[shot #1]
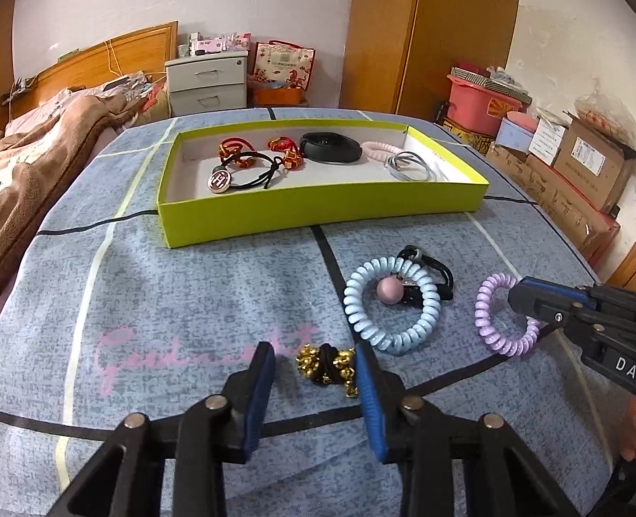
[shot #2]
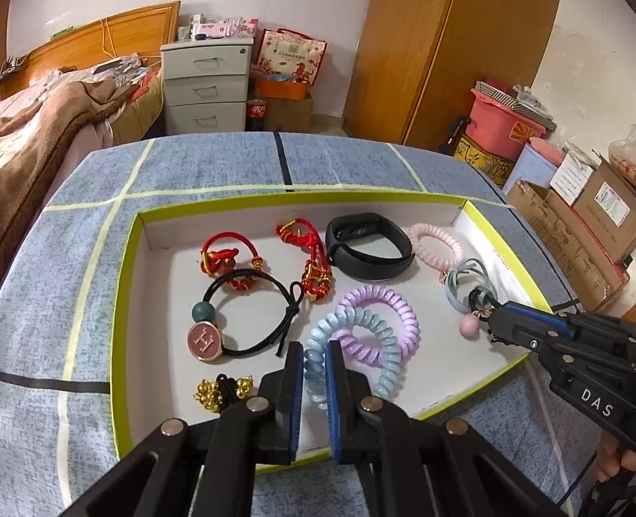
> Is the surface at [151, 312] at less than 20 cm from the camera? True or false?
true
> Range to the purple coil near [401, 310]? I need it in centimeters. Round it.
16 cm
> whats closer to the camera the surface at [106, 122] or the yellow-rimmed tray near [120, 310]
the yellow-rimmed tray near [120, 310]
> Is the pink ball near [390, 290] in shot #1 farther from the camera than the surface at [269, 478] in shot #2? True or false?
true
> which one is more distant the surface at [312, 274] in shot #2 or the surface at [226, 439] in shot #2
the surface at [312, 274] in shot #2
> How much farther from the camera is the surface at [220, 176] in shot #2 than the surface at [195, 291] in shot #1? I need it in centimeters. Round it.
10 cm
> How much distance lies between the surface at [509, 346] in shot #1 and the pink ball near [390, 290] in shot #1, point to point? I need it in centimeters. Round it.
8 cm
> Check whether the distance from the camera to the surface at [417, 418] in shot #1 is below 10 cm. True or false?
true
